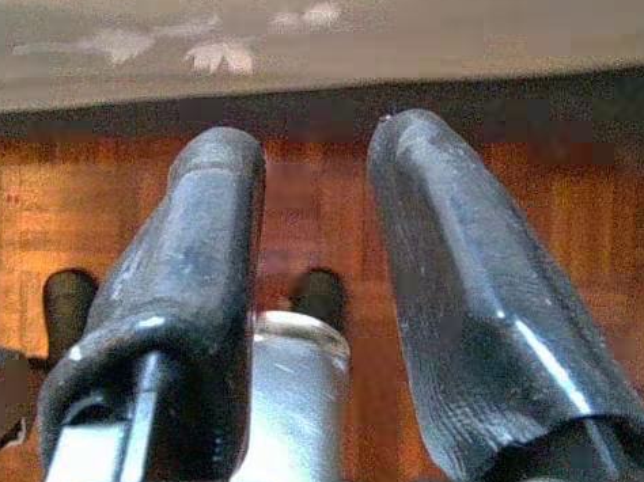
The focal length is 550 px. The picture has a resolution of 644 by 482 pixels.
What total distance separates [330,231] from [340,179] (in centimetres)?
6.5

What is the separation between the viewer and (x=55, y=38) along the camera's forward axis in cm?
33.7

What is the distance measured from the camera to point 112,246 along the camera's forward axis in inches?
26.31

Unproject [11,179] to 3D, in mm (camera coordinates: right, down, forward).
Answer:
(-390, -77, 663)

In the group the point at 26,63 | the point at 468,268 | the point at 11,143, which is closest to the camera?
the point at 468,268

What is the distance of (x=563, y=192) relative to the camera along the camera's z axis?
67.5 centimetres

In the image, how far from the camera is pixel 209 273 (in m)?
0.060

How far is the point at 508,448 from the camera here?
63mm

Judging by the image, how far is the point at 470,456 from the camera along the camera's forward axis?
0.066 meters

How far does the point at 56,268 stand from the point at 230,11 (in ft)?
1.591

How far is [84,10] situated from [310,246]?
0.412 metres

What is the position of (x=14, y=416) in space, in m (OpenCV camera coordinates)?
(-0.257, 0.146, 0.447)

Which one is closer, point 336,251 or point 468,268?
point 468,268

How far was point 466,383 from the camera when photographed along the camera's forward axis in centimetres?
6.4

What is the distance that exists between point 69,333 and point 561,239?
61.8 cm

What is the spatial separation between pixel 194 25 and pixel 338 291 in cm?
39.6

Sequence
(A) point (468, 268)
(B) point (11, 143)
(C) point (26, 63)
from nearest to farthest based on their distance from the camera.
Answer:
(A) point (468, 268)
(C) point (26, 63)
(B) point (11, 143)

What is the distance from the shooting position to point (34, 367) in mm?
480

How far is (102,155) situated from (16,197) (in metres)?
0.120

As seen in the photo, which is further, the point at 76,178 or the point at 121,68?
the point at 76,178

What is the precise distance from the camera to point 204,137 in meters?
0.081

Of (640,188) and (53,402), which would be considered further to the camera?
(640,188)

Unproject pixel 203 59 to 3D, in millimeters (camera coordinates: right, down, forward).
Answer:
(-83, -126, 367)
